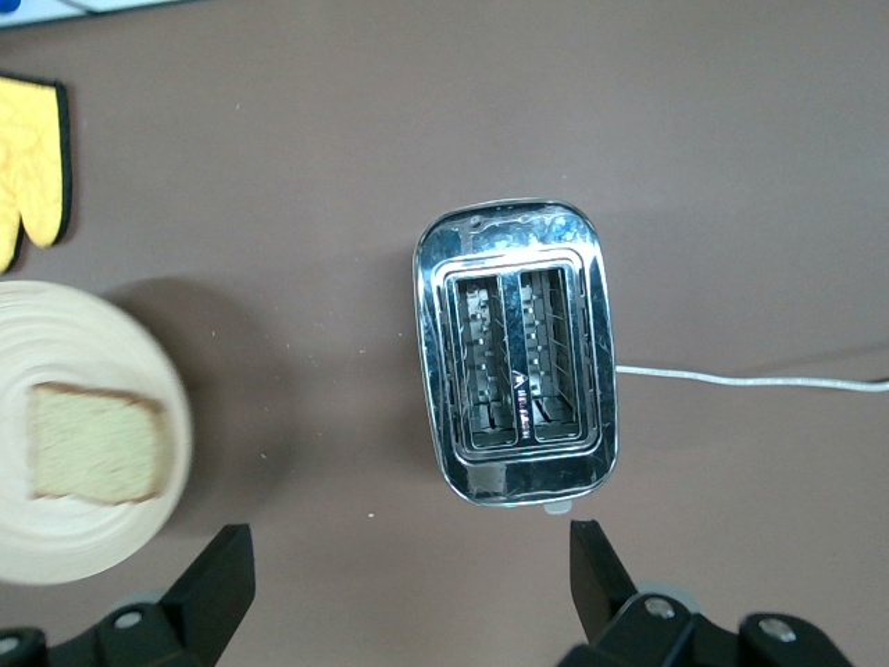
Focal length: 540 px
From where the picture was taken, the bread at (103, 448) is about 60 centimetres away.
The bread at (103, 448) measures 16 centimetres across.
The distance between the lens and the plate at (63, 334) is 59 centimetres.
